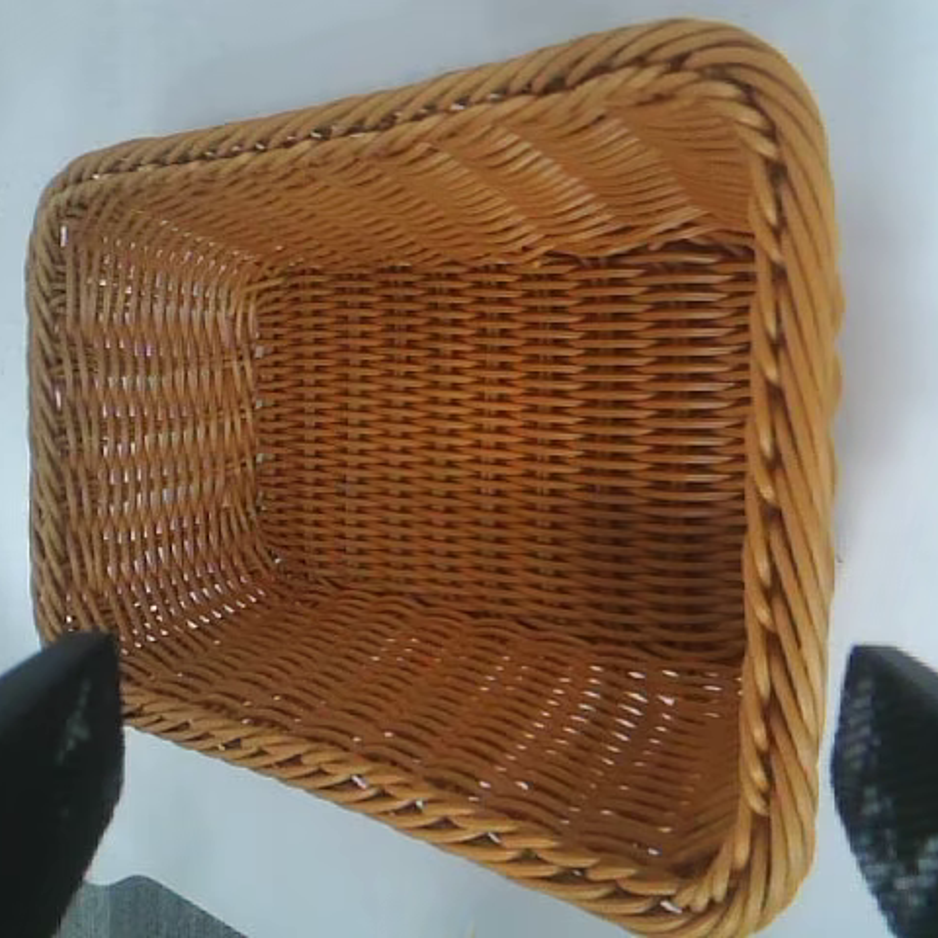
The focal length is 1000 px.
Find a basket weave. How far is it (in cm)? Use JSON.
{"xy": [438, 382], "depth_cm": 35.3}
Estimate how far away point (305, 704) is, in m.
0.31
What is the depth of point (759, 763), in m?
0.20
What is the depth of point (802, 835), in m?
0.20
